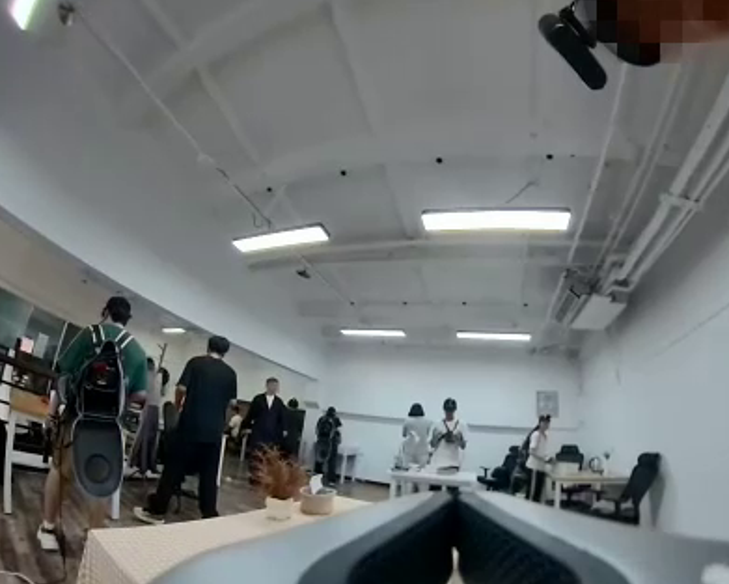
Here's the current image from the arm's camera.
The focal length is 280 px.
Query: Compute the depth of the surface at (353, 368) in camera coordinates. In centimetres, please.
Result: Somewhere near 588.8 centimetres.
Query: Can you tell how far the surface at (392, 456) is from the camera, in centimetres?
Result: I'd say 479.2 centimetres.
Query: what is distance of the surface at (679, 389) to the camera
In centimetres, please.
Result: It's 139.2 centimetres away.
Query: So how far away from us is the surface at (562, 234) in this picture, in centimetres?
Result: 268.7 centimetres.
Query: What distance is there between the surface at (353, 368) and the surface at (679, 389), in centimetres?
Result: Just about 548.9 centimetres.
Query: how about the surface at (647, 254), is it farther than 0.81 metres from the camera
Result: Yes.
